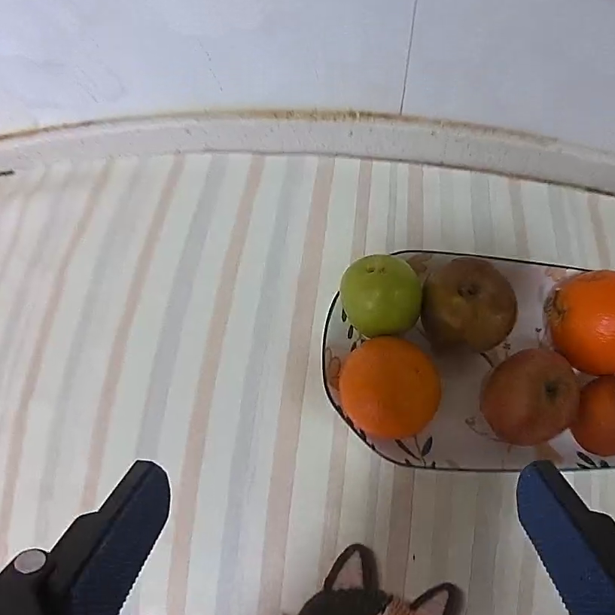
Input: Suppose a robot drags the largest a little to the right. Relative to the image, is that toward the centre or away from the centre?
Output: away from the centre
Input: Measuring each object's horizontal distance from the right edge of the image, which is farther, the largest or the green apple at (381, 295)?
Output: the green apple
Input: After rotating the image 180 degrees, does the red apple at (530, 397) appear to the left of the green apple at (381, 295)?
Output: yes
